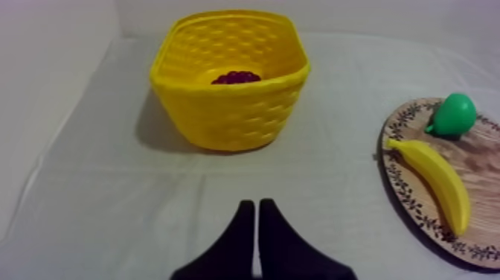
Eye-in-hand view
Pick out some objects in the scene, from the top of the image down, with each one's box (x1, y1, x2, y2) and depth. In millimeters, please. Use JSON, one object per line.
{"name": "yellow basket", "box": [150, 10, 310, 151], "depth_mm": 478}
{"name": "green toy fruit", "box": [426, 93, 476, 136], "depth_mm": 360}
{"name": "round wooden board", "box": [381, 98, 500, 269], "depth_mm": 362}
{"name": "yellow banana", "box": [387, 139, 471, 236], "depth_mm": 286}

